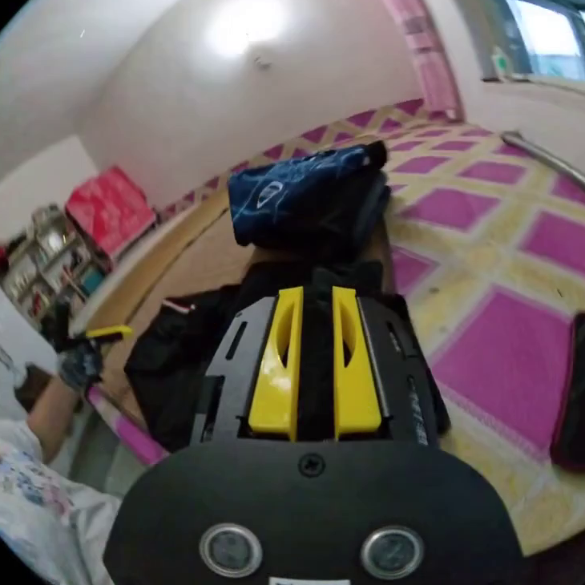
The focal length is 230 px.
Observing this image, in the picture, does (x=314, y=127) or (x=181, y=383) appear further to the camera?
(x=314, y=127)

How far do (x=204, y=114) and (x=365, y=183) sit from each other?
2181mm

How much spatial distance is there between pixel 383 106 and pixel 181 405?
2115 millimetres

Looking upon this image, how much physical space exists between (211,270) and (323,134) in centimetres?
164.4

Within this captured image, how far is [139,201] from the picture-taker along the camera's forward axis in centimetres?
248.3

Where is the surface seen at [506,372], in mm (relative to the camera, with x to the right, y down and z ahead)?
(242, 94, 176)

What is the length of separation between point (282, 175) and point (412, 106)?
170.1 cm

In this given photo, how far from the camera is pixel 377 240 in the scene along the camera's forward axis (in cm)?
44.7

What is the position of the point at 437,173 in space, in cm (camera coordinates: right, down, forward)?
(46.0, -38.7, 57.4)

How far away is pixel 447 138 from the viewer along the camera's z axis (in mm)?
803

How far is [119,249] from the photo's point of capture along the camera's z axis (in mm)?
2279

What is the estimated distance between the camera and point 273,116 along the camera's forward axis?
161.9 cm

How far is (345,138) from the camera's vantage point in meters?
1.60

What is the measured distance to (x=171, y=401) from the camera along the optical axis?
338 millimetres

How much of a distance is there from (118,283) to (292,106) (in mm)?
1968

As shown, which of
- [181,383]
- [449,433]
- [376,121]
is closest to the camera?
[449,433]

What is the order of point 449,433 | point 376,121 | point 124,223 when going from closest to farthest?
1. point 449,433
2. point 376,121
3. point 124,223

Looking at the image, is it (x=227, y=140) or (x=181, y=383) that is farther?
(x=227, y=140)

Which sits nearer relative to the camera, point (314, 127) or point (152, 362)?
point (152, 362)

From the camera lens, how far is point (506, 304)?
226 mm

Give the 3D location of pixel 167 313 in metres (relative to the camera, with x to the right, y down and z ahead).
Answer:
(-0.347, 0.058, 0.581)

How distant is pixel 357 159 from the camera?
0.39 metres

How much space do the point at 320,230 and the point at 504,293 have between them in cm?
32.2
